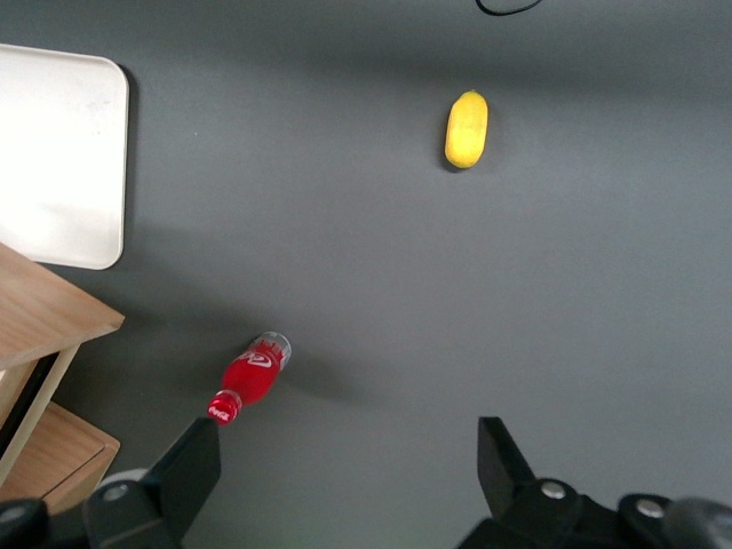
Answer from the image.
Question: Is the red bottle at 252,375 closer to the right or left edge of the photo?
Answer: Left

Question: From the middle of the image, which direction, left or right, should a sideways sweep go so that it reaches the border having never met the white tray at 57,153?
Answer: Right

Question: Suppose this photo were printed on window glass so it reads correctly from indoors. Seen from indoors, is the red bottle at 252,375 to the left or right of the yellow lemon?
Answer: Left

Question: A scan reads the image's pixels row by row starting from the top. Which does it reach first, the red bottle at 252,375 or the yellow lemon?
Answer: The yellow lemon

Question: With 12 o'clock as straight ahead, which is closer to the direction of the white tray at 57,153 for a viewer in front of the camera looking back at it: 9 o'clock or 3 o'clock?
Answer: 3 o'clock

